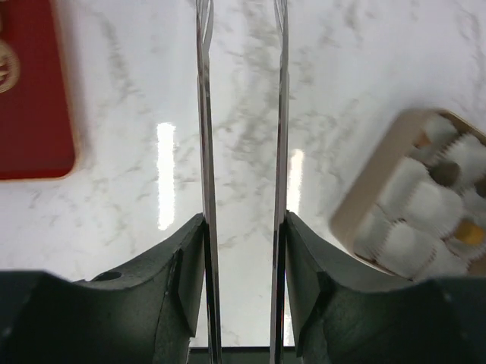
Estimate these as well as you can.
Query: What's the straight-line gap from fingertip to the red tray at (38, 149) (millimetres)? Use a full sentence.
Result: The red tray at (38, 149) lies roughly 297 mm from the fingertips.
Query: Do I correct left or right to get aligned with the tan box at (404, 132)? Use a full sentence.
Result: The side of the gripper that the tan box at (404, 132) is on is the right.
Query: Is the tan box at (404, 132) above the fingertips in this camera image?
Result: Yes.
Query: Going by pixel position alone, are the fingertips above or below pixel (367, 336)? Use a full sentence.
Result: The fingertips appear above pixel (367, 336) in the image.
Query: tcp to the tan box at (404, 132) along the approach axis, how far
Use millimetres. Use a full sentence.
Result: Ignoring sideways offset, the tan box at (404, 132) is ahead of the fingertips along the gripper's pointing direction by 167 mm.
